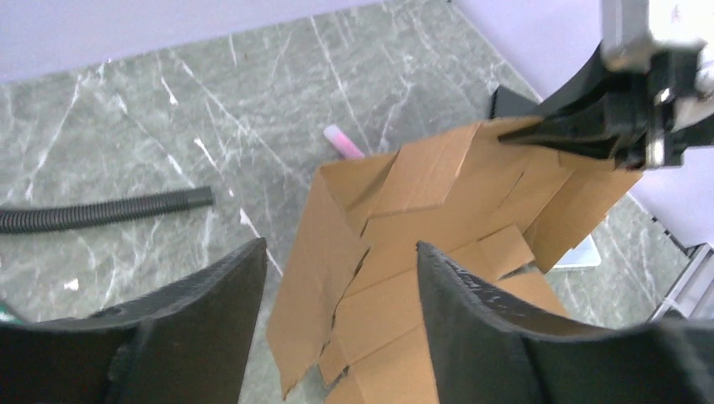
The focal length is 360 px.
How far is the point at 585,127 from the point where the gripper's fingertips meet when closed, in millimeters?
171

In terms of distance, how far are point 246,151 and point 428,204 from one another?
34.7 centimetres

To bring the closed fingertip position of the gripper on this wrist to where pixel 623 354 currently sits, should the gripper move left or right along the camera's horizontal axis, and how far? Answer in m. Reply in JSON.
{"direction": "right", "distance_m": 0.035}

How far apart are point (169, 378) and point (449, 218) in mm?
348

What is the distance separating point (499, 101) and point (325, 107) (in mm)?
308

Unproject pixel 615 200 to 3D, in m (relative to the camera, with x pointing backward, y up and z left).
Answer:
(-0.399, 0.004, -0.287)

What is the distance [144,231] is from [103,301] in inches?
3.11

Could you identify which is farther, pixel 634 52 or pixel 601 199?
pixel 601 199

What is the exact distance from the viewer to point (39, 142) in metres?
0.41

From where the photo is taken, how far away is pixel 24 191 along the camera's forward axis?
1.249 feet

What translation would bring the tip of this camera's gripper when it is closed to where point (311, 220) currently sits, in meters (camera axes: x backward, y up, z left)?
(-0.065, 0.008, 0.020)

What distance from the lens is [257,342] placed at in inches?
14.86

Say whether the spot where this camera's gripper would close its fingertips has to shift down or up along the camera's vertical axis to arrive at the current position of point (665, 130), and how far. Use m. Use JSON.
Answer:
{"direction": "up", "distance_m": 0.055}

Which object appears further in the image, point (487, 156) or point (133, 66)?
point (133, 66)

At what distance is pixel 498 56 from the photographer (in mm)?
731

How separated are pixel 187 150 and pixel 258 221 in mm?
130

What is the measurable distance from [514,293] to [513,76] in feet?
1.49

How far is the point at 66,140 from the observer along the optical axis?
41.6cm

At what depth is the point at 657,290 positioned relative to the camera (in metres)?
0.56

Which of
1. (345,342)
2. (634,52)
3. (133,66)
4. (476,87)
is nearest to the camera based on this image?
(634,52)

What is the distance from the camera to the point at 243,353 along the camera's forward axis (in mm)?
119

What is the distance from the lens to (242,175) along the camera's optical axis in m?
0.46

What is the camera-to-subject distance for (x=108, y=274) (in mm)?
367

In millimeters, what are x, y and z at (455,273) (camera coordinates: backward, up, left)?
(-105, -20, -29)

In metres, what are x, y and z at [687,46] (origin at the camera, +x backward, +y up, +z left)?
(-0.135, 0.059, -0.124)

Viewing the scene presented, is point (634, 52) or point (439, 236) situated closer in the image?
point (634, 52)

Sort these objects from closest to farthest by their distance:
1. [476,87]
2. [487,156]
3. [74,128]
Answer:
1. [487,156]
2. [74,128]
3. [476,87]
